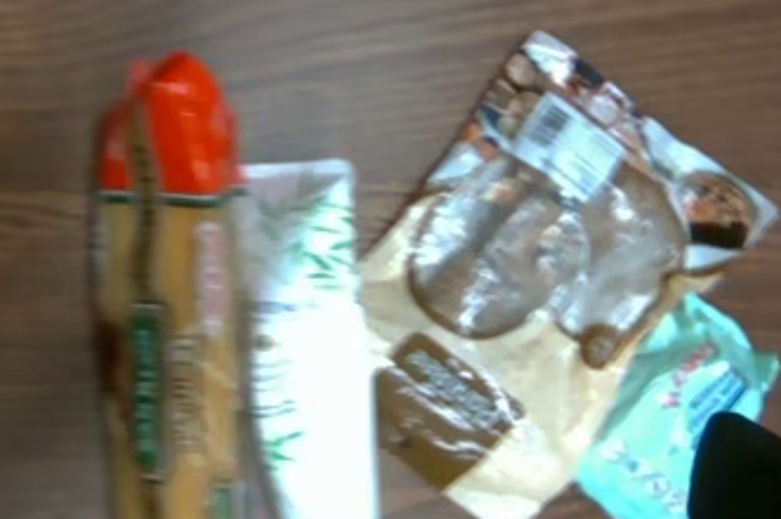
Centering the tool tip on the teal packet calls for a sideways translation of 223 millimetres right.
Along the gripper's pointing direction, the teal packet lies ahead of the fingertips by 252 millimetres.
